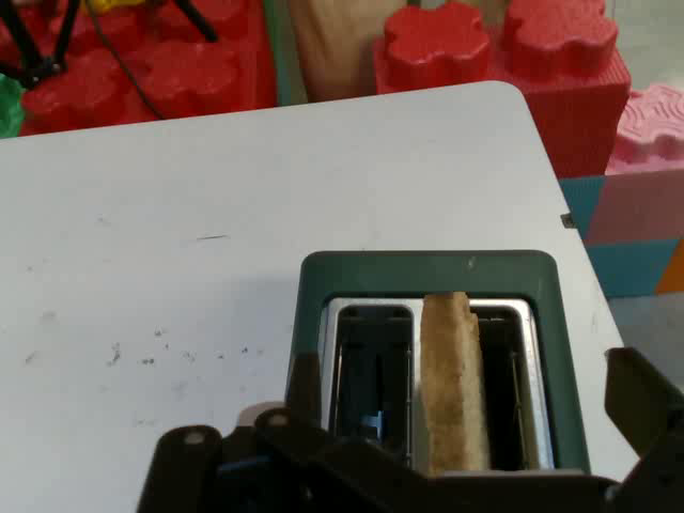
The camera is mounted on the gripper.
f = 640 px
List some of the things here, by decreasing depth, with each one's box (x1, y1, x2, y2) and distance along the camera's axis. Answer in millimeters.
1. green plastic object: [263, 0, 308, 106], 1131 mm
2. pink plastic block: [586, 170, 684, 245], 959 mm
3. pink plastic block: [606, 83, 684, 174], 894 mm
4. green plastic object: [0, 74, 25, 139], 845 mm
5. red plastic block: [380, 2, 489, 90], 819 mm
6. red plastic block: [374, 0, 631, 178], 796 mm
7. red plastic block: [22, 49, 152, 135], 784 mm
8. red plastic block: [142, 41, 243, 118], 780 mm
9. green plastic object: [292, 251, 590, 473], 308 mm
10. bread slice: [417, 292, 491, 477], 211 mm

